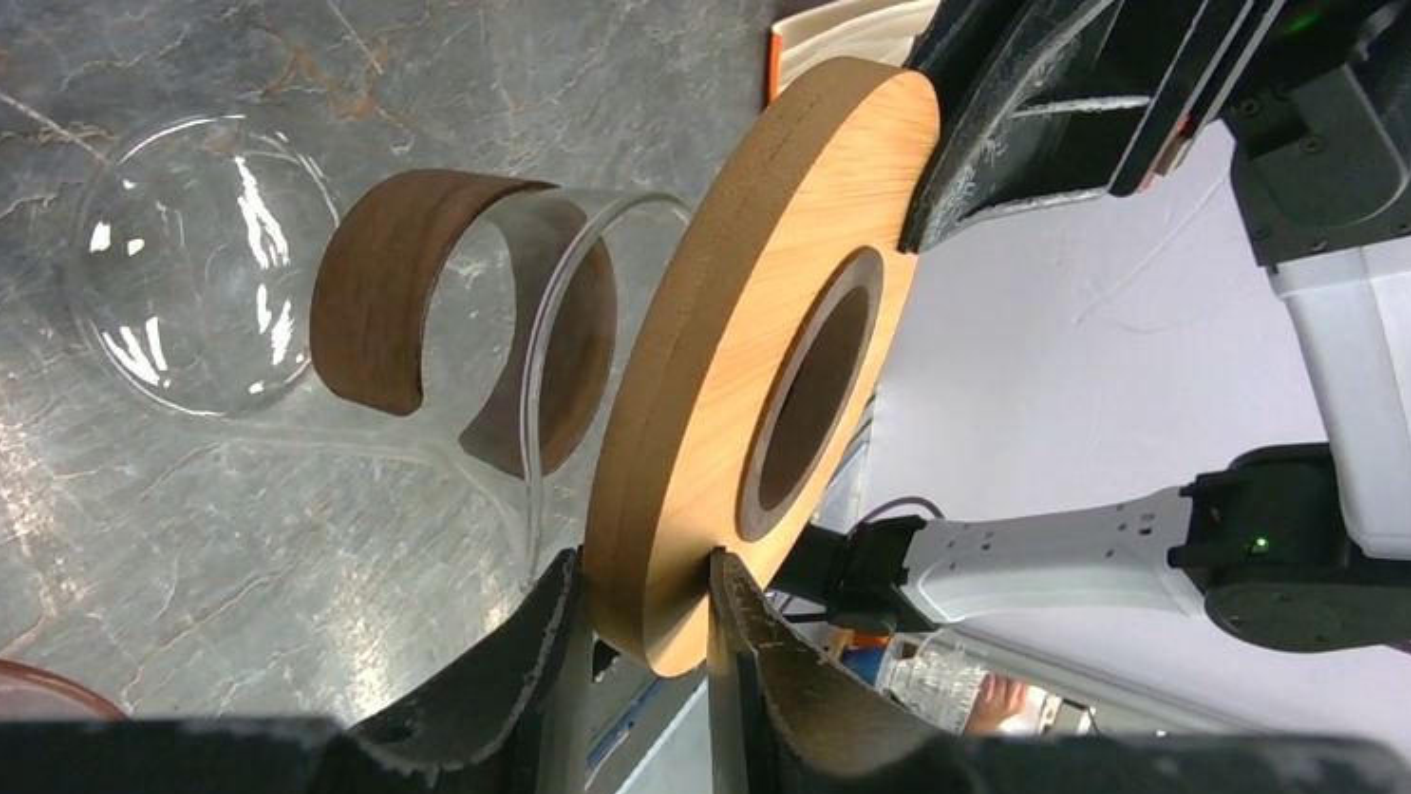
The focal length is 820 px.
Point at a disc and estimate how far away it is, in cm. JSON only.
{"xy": [783, 293], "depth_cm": 12.6}
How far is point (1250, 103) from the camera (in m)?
0.245
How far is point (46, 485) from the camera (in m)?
0.199
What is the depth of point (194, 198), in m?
0.212
